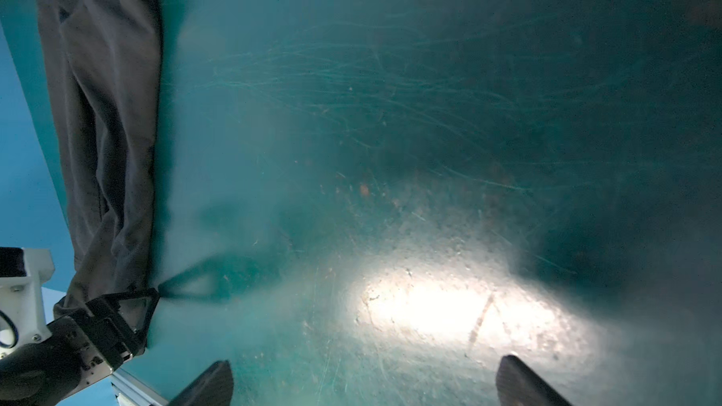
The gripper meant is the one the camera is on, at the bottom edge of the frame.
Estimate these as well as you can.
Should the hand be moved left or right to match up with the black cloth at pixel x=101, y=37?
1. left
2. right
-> 1
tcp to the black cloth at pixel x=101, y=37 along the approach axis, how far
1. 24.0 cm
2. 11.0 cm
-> 1
